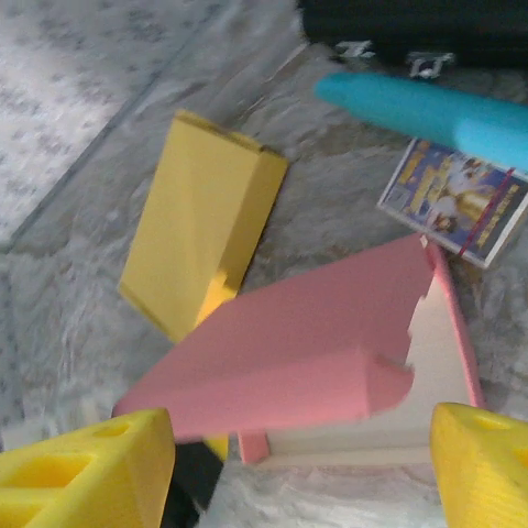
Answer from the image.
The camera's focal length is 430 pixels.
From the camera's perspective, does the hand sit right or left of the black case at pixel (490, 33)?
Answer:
left
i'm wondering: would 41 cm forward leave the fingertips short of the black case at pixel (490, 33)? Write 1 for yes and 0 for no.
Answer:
0
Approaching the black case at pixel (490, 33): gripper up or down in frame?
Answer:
up
